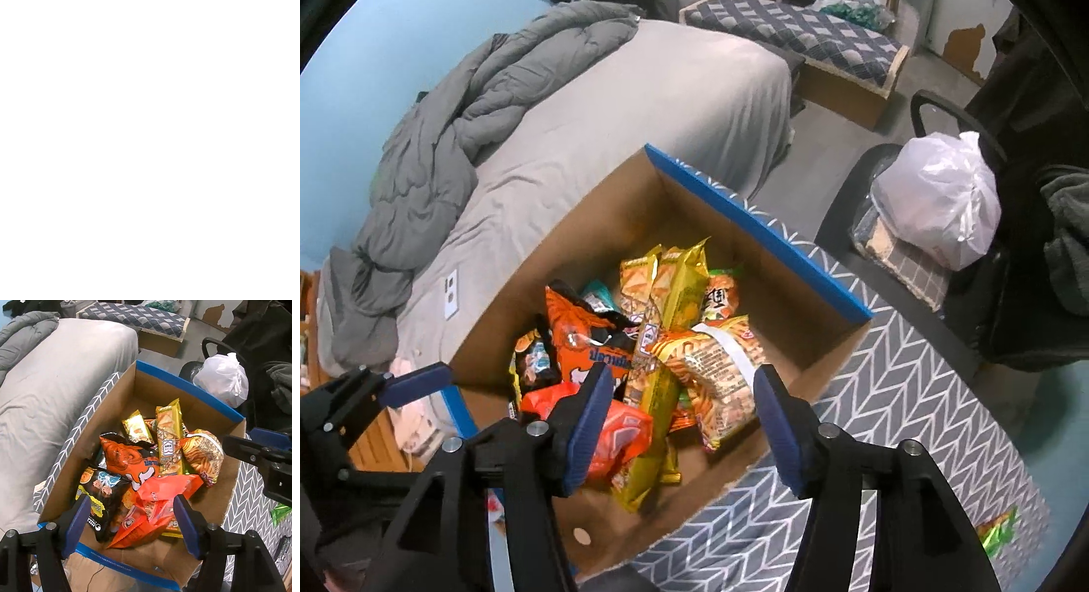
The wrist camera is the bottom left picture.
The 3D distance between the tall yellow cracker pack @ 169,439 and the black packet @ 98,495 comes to 13.2 centimetres.
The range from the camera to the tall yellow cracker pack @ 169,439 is 22.6 centimetres.
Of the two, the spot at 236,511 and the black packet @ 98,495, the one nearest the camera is the black packet @ 98,495.
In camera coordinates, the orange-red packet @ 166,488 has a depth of 16.4 centimetres.
